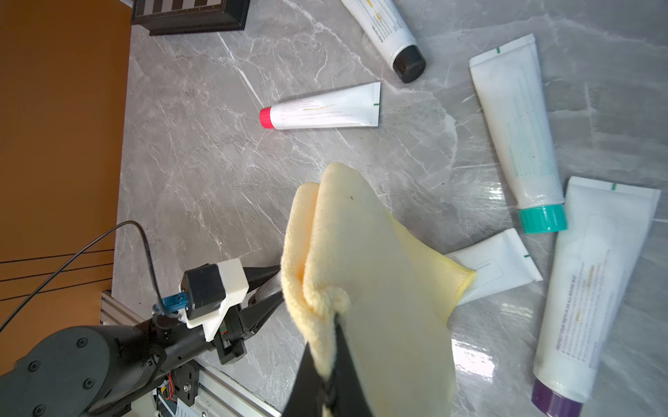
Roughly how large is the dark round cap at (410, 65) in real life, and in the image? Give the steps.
True size: about 3.0 cm
Endpoints: (400, 51), (418, 76)
Size in pixels = sqrt((418 - 400)^2 + (76 - 51)^2) = 31 px
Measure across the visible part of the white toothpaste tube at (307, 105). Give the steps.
True size: about 15.0 cm
Endpoints: (267, 107), (379, 103)
Size in pixels = sqrt((379 - 267)^2 + (107 - 103)^2) = 112 px
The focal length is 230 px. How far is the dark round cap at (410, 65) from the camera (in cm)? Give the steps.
Distance from the camera = focal length * true size / size in pixels = 230 * 3.0 / 31 = 22.3 cm
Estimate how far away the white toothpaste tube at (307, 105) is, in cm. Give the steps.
Distance from the camera = focal length * true size / size in pixels = 230 * 15.0 / 112 = 30.8 cm
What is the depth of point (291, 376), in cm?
32.2
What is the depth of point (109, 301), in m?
0.597
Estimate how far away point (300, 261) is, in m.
0.096
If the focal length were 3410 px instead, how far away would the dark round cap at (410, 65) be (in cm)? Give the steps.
Distance from the camera = focal length * true size / size in pixels = 3410 * 3.0 / 31 = 330.0 cm
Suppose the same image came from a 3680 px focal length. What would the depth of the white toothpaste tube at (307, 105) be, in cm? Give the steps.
Distance from the camera = focal length * true size / size in pixels = 3680 * 15.0 / 112 = 492.9 cm
